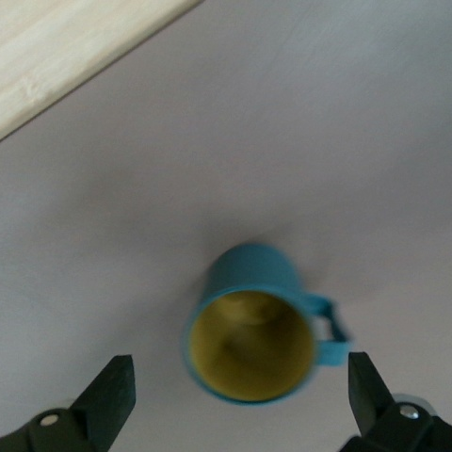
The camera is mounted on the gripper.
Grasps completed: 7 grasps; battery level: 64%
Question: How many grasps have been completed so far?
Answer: 7 grasps

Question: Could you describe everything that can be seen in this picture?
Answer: A blue mug with a yellow inside and a handle on its right sits on a plain grey surface. Two black gripper fingers reach in from the bottom corners, and a pale, wood-like piece with a straight edge shows at the top left. The picture is slightly blurry.

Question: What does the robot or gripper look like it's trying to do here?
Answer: It seems to be reaching for the mug, perhaps to pick it up.

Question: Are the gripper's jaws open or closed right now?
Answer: Open, with jaws apart

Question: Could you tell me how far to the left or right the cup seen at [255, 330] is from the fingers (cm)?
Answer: It's 0.4 cm to the right.

